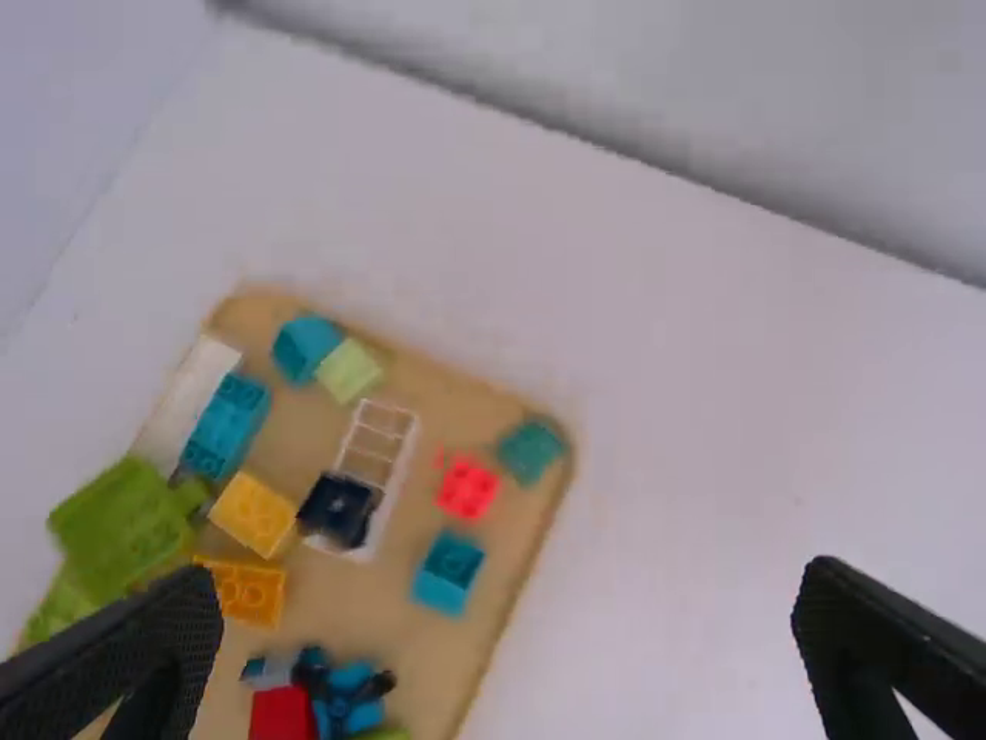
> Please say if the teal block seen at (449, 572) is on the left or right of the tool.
Confirmed: left.
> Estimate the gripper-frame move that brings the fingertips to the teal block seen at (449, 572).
Shift 3.4 cm to the left, 18.3 cm down and 19.3 cm forward.
